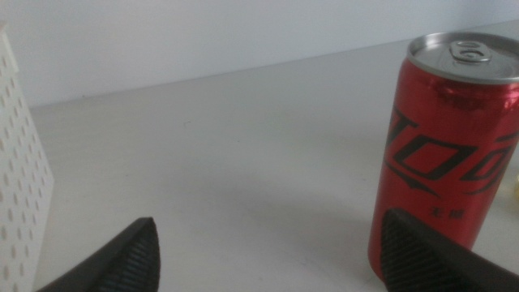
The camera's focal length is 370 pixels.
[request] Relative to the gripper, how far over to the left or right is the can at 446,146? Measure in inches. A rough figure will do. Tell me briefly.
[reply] It's 3 inches right.
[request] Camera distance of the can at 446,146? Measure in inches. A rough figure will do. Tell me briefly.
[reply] It's roughly 6 inches from the lens.
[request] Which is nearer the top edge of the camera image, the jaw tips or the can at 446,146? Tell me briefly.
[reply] The can at 446,146 is closer to the top edge than the jaw tips.
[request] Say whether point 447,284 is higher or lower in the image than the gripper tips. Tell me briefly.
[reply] Point 447,284 is lower in the image.
